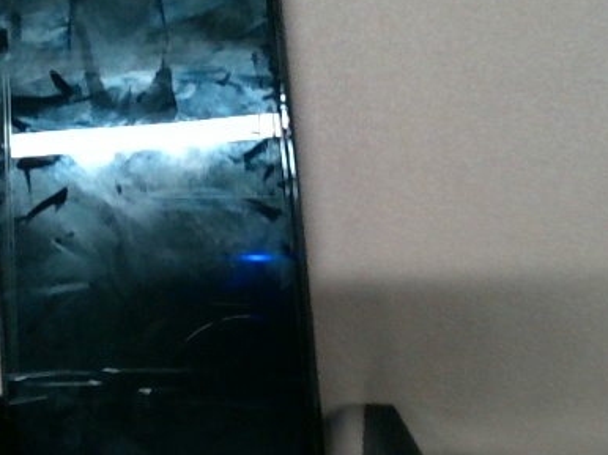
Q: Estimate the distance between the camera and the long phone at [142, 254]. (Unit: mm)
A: About 133 mm from the camera.
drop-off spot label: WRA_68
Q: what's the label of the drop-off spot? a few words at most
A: WRA_68
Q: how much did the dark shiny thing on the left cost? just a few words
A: can't tell from a photo
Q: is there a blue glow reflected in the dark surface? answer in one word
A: yes
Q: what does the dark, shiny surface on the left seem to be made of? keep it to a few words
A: glass or glossy plastic
